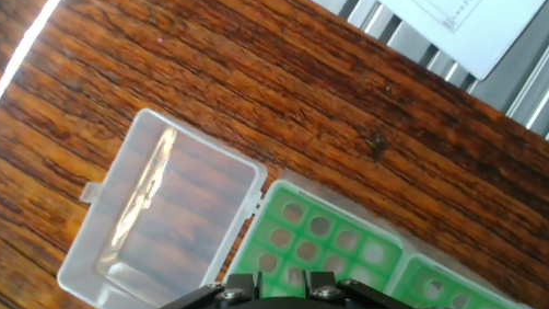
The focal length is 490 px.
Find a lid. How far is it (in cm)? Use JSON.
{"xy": [178, 196], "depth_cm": 42.0}
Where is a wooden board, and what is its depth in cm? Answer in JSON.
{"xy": [183, 37], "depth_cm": 41.9}
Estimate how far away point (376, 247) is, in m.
0.289
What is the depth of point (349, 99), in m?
0.420
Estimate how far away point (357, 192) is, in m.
0.423
